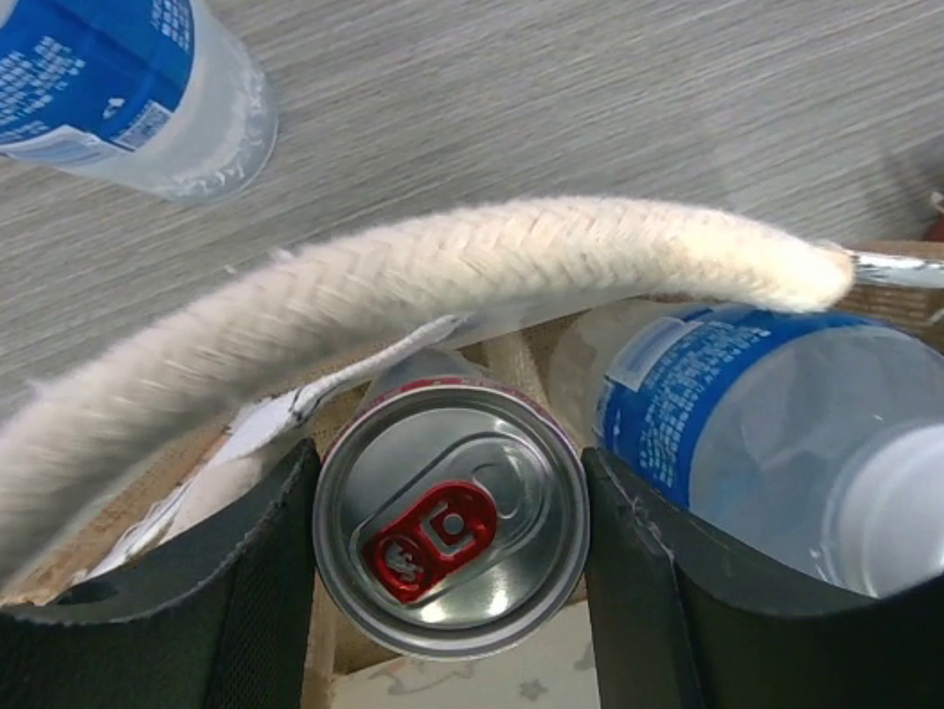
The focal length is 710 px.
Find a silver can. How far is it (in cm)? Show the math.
Location: (452, 529)
Edge pixels: (372, 636), (531, 401)
Span in pixels = sqrt((531 - 372)^2 + (636 - 401)^2) = 284 px
Physical span: about 5.3 cm
Depth = focal length * physical span / span in pixels = 710 * 5.3 / 284 = 13.2 cm
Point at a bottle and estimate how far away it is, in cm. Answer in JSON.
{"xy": [72, 56], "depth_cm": 12.7}
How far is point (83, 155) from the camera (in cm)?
16.3
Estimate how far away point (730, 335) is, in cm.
13.4
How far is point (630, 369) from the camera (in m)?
0.167
